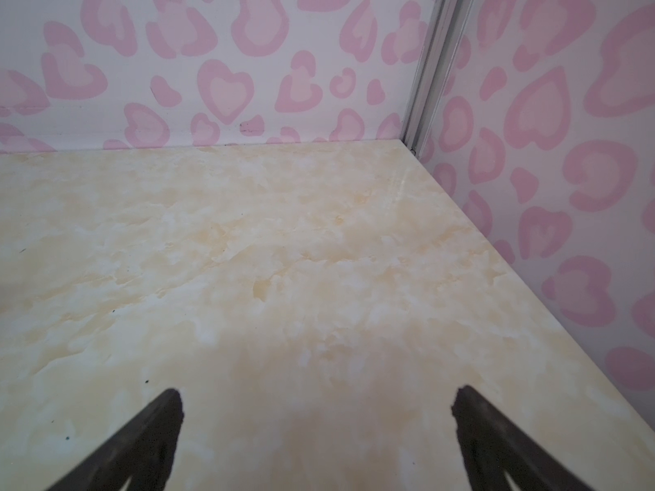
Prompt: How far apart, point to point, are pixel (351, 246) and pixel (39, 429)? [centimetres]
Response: 24.4 cm

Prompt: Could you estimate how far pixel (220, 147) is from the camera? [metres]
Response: 0.377 m

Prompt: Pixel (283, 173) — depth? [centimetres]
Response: 34.9 cm

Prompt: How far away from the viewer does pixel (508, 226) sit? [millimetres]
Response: 345 mm

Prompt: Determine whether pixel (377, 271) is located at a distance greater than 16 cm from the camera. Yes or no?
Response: yes

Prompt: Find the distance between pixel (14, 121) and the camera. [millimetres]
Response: 332 mm

